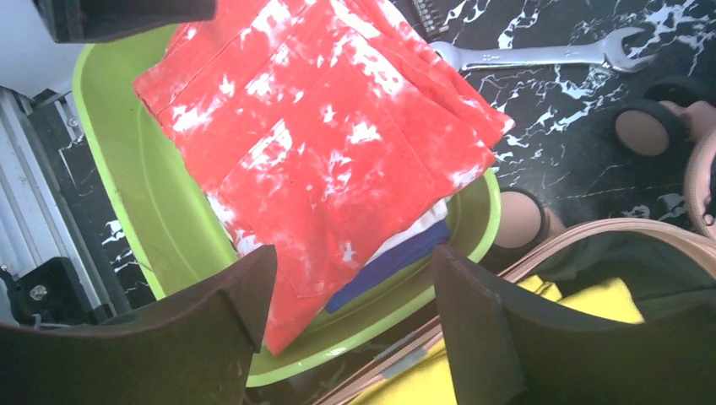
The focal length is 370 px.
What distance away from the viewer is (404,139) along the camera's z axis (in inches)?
9.89

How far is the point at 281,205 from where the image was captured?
0.970 ft

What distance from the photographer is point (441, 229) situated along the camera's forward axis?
321mm

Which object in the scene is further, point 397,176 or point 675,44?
point 675,44

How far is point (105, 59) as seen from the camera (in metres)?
0.337

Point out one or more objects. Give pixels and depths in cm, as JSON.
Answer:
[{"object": "lime-green tray", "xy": [153, 186], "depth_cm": 34.5}]

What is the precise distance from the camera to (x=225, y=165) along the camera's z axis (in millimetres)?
310

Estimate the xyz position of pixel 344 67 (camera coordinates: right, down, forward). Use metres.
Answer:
(-0.011, -0.105, 0.278)

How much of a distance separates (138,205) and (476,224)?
28.4 cm

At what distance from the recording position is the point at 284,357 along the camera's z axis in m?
0.288

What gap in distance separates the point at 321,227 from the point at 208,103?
0.147 meters

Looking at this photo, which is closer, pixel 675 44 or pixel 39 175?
pixel 675 44

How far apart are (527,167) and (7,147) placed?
0.567 m

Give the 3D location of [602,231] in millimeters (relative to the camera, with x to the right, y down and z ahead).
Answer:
(155, 16, 230)

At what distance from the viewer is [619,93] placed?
1.157 feet

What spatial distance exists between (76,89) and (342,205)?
0.266 metres

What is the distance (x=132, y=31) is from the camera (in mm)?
181

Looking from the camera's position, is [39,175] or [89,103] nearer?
[89,103]
